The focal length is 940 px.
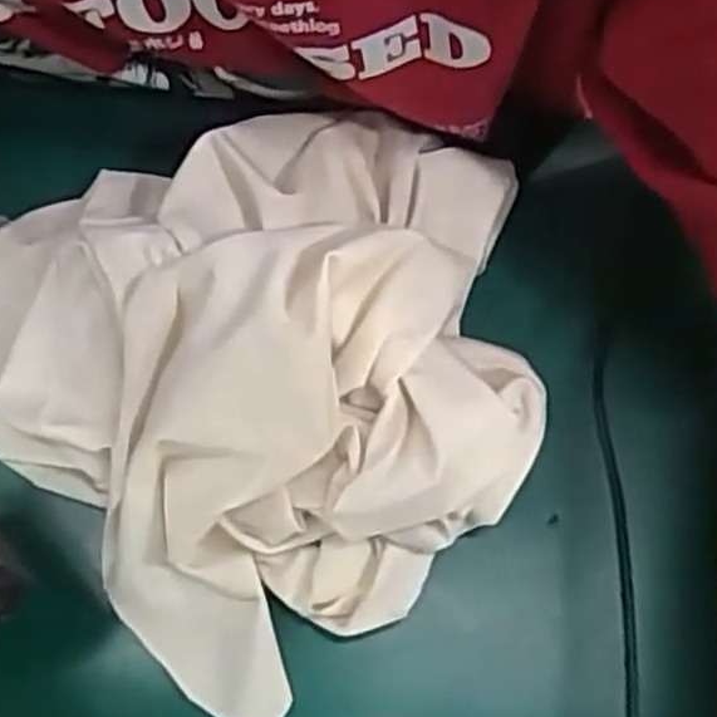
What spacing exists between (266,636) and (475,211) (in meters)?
0.171

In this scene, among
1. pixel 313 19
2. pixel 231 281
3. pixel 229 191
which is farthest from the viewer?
pixel 229 191

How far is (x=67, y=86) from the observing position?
15.88 inches

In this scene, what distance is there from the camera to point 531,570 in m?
0.353

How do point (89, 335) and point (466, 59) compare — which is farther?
point (89, 335)

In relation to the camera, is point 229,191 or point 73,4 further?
point 229,191

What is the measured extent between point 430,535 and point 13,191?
23.0 centimetres

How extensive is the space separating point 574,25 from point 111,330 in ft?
0.601

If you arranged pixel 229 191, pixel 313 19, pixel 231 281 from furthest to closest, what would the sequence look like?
pixel 229 191
pixel 231 281
pixel 313 19

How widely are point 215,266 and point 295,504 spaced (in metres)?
0.083

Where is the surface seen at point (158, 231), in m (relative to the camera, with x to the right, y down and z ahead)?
(-0.070, -0.045, 0.326)

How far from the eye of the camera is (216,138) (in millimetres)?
338

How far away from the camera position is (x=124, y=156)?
407mm

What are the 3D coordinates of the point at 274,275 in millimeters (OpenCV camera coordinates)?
(-27, -27, 304)

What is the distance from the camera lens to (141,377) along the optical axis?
310mm

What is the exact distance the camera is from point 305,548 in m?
0.326

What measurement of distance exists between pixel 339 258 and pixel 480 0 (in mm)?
86

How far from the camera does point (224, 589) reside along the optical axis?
1.061 feet

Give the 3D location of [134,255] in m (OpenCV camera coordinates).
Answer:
(-0.078, -0.036, 0.323)

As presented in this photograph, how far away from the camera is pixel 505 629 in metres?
0.347

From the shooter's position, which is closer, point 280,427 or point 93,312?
point 280,427

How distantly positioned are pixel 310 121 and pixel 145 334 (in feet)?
0.369

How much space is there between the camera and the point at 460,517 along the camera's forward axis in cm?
31.8
